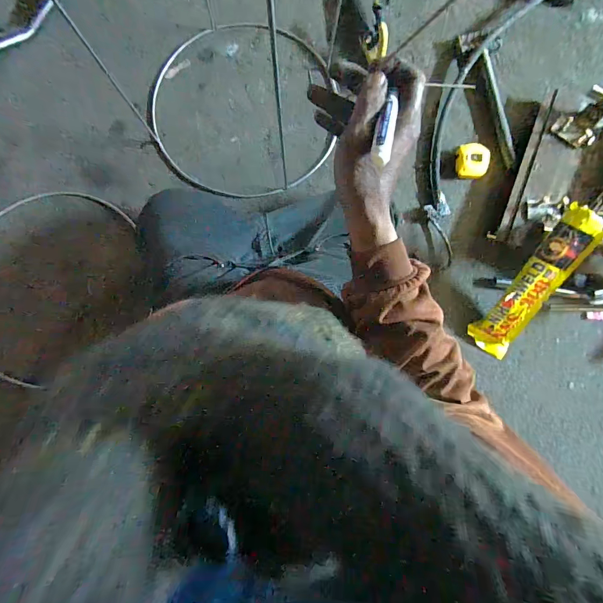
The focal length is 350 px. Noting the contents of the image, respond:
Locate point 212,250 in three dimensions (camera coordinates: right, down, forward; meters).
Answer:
(-0.140, -0.082, 0.546)

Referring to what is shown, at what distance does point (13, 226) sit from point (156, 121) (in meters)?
0.40

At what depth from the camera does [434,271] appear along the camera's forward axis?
773 mm

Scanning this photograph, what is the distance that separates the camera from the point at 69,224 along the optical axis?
79.7 cm

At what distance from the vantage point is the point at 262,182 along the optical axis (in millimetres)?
783

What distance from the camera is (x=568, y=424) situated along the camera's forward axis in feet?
2.51

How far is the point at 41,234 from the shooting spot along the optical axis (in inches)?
31.12

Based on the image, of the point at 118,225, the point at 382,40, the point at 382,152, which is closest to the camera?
the point at 382,152

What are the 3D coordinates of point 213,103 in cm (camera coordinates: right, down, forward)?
(-20.2, -45.6, 77.9)

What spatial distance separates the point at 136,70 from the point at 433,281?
0.94 m

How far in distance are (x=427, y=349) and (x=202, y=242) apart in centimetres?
37.6

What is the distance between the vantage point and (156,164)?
0.77 m

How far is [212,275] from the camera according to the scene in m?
0.53

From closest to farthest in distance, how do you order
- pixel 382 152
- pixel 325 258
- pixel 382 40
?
pixel 382 152 → pixel 325 258 → pixel 382 40

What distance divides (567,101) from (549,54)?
5.34 inches

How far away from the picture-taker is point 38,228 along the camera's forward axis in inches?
30.95

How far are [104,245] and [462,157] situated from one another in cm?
84.0

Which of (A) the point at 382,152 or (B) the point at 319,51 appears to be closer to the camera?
(A) the point at 382,152

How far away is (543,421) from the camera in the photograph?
765mm

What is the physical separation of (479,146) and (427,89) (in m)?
0.18

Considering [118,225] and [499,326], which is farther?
[118,225]

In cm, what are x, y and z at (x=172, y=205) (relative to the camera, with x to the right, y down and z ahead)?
(-22.6, -17.1, 60.3)

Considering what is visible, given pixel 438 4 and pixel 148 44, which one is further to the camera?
pixel 148 44
